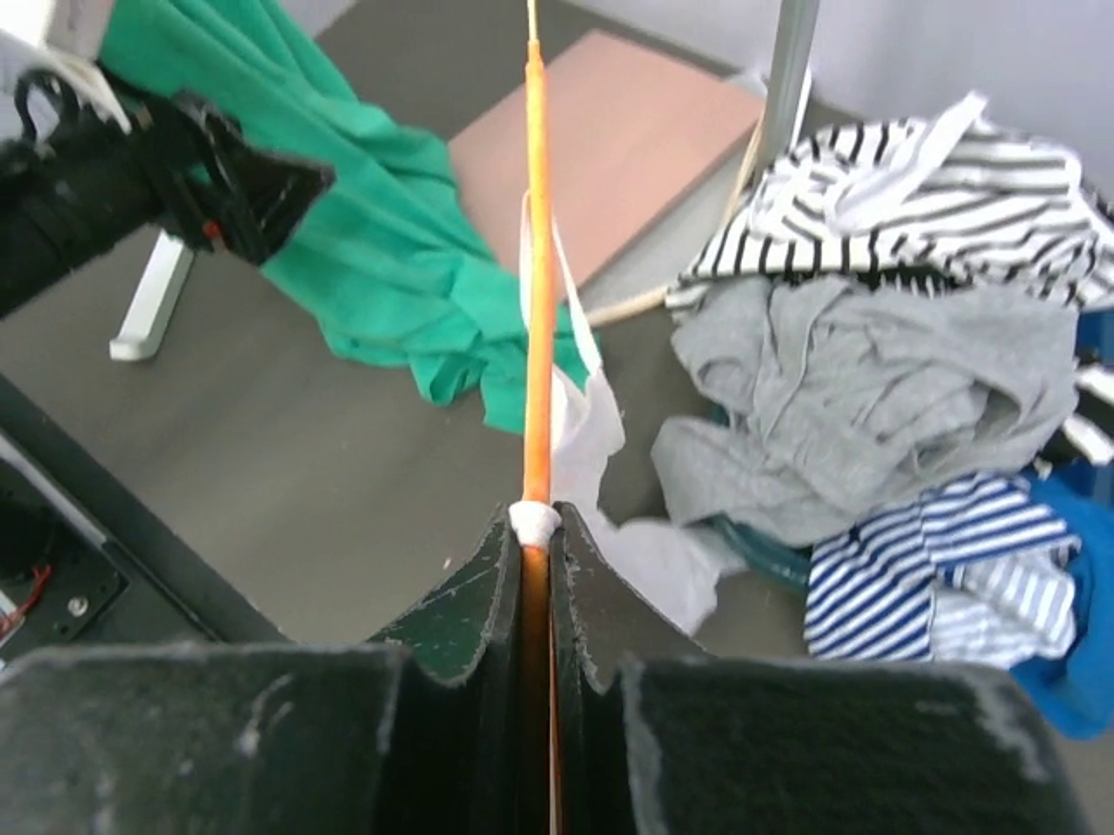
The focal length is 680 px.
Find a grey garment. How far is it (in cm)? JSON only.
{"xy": [864, 399], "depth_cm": 40.4}
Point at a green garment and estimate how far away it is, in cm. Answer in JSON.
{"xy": [401, 282], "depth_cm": 54.7}
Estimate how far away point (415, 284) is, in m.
0.548
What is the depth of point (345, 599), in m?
0.535
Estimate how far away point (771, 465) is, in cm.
43.8
